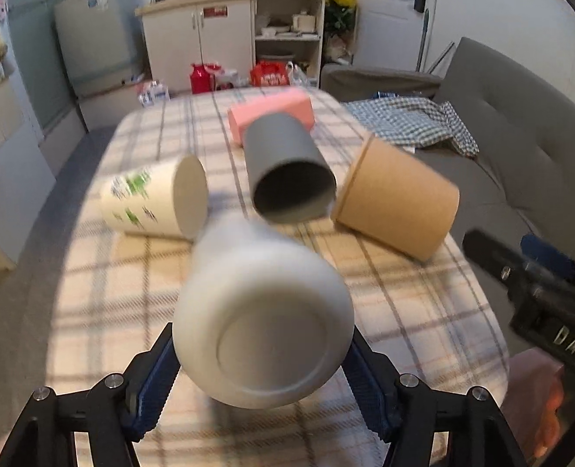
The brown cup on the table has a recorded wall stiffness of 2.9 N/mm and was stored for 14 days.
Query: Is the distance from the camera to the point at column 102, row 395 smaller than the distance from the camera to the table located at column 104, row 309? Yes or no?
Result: Yes
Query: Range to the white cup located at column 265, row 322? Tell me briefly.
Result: Roughly 8.3 centimeters from the viewpoint.
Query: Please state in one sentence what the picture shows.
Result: The picture shows a gripper holding a cup over a cloth-covered table on which other cups are lying.
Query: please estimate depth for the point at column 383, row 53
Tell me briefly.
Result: Estimated at 142.5 centimeters.
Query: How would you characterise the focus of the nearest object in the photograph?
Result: Slightly soft and blurred.
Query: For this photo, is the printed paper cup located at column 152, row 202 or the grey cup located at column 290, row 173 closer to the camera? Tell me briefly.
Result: The printed paper cup.
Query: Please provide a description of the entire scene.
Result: A black gripper holds a white cup above a table covered with a striped or plaid cloth. Several other cups in different colours lie on their sides on the table. Grey upholstered seating and pale cabinets are visible in the surroundings.
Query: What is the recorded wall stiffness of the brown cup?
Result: The recorded wall stiffness of the brown cup is 2.9 N/mm.
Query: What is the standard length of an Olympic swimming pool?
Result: An Olympic swimming pool is 50 metres long.
